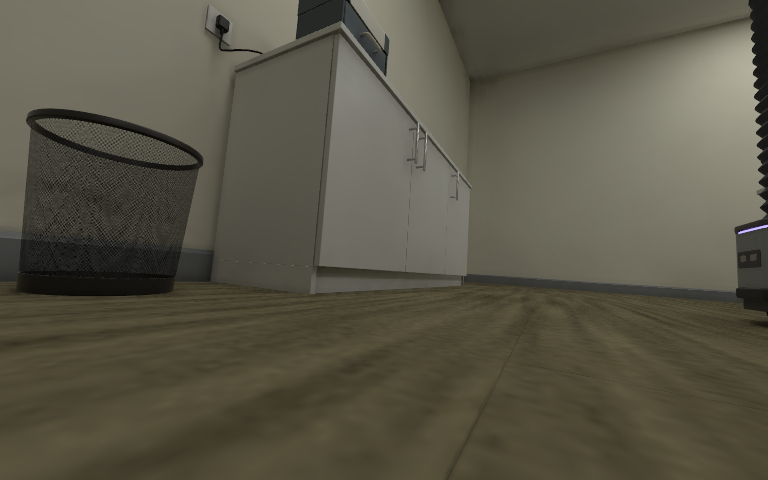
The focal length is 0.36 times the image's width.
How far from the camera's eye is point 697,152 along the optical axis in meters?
2.906

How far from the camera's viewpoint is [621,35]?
3.161 m

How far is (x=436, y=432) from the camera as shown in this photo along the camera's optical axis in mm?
140

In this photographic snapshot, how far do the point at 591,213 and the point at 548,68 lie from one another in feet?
6.087

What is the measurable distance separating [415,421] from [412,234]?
1131mm

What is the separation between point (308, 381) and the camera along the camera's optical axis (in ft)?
0.625

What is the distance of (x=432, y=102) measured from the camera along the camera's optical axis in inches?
109.72

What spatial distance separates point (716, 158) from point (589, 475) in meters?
4.190

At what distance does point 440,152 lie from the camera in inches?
62.06

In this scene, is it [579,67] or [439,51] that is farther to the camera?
[579,67]

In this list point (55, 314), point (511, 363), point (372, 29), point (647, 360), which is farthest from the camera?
point (372, 29)

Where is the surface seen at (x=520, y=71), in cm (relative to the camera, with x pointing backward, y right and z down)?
(-379.7, 172.9, -213.5)

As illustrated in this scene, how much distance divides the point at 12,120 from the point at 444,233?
1529 mm

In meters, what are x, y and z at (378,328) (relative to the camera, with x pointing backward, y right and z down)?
(-0.381, -0.007, 0.113)

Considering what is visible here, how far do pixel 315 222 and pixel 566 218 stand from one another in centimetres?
341.9

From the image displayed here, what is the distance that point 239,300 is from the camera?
0.557 m

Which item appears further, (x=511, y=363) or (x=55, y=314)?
(x=55, y=314)

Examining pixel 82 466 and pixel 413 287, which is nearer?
pixel 82 466

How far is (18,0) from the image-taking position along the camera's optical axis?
2.010 feet

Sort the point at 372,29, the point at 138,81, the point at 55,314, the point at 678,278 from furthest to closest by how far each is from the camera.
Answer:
the point at 678,278 > the point at 372,29 > the point at 138,81 > the point at 55,314

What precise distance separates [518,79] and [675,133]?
5.724ft

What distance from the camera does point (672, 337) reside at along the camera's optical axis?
1.529 feet

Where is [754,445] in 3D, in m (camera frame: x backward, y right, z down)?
(-0.148, 0.182, 0.101)
